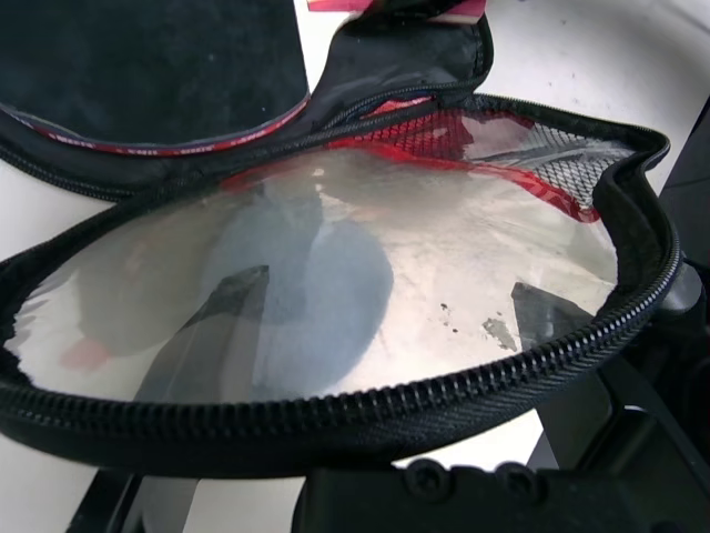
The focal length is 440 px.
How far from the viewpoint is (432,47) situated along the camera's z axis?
0.267 meters

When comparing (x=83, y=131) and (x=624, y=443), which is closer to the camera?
(x=624, y=443)

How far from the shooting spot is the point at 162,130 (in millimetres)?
209

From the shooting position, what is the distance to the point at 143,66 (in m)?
0.211

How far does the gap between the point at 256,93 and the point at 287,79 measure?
1.9 cm

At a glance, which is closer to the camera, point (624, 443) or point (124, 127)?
point (624, 443)

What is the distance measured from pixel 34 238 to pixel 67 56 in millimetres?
86

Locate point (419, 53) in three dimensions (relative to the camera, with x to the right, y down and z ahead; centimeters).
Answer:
(3.9, -13.0, 26.4)

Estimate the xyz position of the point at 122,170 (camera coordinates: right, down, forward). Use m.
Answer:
(-0.109, -0.046, 0.204)

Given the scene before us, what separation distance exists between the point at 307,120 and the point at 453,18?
125 millimetres

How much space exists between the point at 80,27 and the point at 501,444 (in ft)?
0.980

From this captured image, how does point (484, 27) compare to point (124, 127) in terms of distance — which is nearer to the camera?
point (124, 127)

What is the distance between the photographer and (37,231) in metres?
0.192

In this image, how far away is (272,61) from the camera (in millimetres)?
229

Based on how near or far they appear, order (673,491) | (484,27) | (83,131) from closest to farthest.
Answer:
(673,491)
(83,131)
(484,27)

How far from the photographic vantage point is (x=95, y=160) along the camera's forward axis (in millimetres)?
202

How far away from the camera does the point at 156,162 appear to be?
0.210 meters

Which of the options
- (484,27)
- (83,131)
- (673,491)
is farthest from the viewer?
(484,27)

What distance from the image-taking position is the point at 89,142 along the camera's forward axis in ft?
0.656

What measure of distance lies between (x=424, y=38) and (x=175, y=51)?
0.474 ft

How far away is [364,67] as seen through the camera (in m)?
0.250

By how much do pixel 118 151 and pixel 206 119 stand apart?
44mm

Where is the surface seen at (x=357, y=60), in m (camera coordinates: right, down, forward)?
(0.002, -0.119, 0.249)
